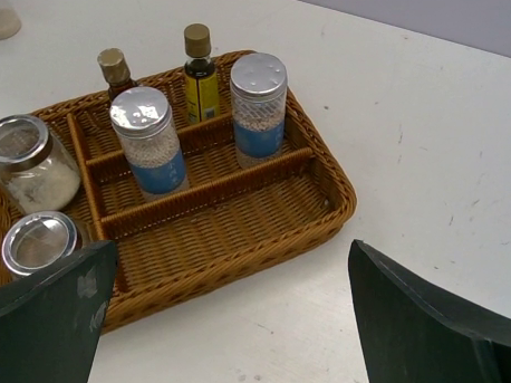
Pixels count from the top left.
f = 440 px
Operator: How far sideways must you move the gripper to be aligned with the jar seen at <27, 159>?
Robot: Left: 8.8 in.
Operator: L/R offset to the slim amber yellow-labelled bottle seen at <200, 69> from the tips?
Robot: Left: 2.0 in.
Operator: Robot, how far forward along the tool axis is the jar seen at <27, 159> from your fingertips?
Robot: 9.3 in.
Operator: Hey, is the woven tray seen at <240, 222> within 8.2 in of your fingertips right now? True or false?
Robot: False.
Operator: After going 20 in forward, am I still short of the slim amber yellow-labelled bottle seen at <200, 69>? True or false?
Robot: False.
